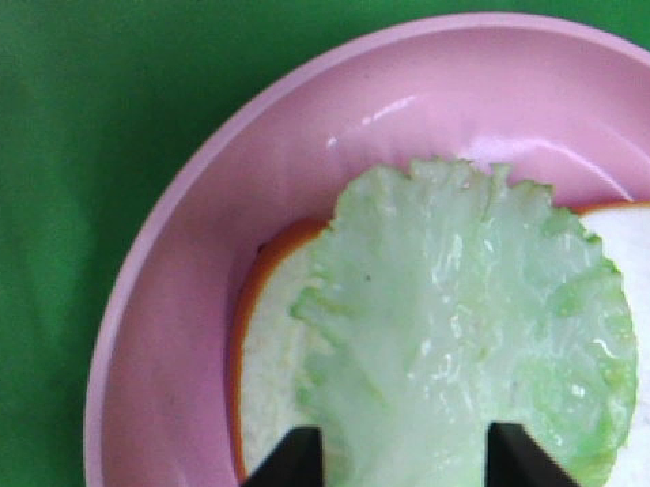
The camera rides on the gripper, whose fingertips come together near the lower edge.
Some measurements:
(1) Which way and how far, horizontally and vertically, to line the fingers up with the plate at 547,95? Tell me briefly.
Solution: Just 4.2 cm right and 5.8 cm up.
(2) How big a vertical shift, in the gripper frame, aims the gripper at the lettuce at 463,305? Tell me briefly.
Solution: Roughly 1.0 cm up.
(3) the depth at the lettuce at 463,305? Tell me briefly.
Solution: Approximately 16.9 cm.
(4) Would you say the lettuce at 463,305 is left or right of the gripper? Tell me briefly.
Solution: Should be right.
